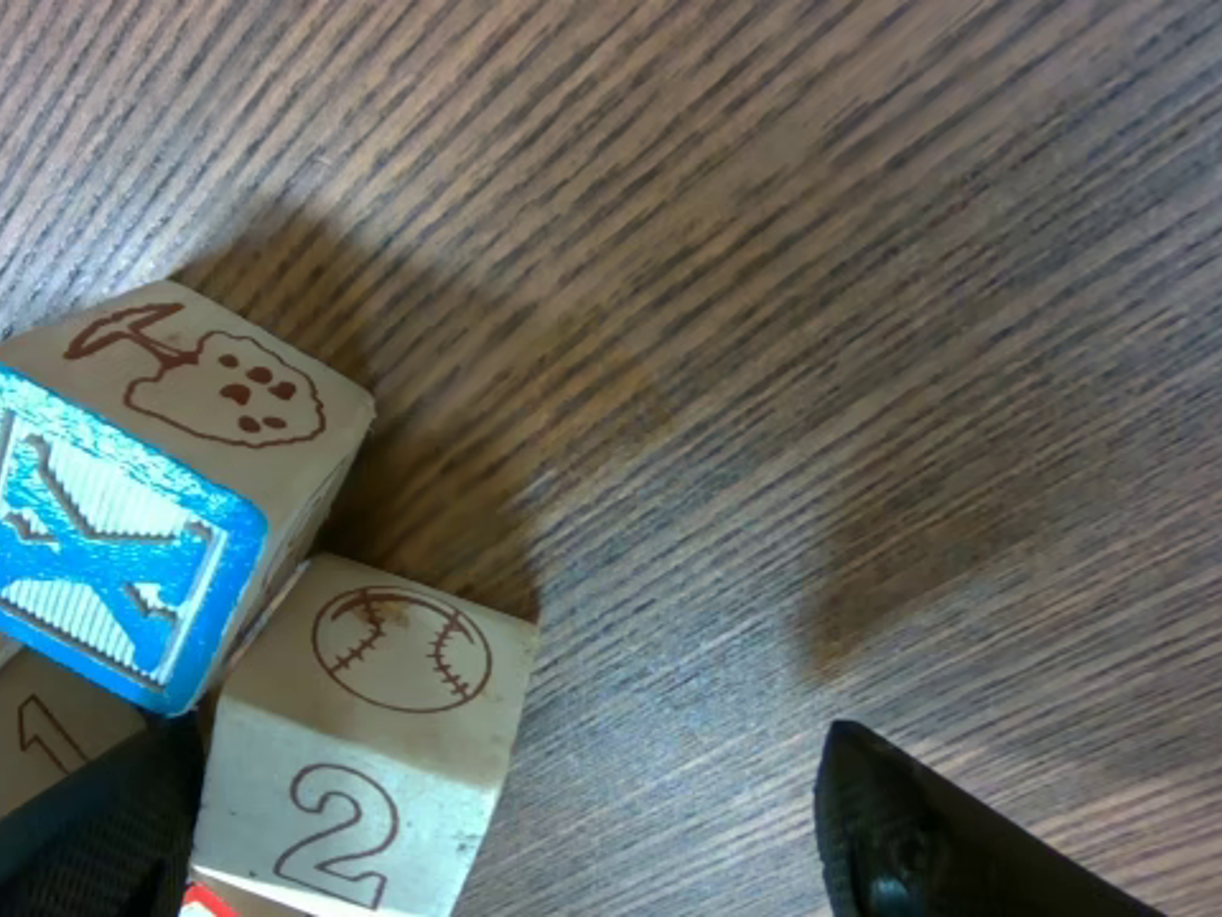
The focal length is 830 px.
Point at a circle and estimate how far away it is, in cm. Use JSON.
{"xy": [400, 648], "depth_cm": 9.6}
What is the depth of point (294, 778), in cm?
8.6
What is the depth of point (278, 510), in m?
0.074
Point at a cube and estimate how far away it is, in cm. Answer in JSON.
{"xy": [156, 434], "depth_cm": 7.3}
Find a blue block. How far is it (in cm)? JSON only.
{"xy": [95, 551], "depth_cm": 7.6}
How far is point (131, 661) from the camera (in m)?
0.082
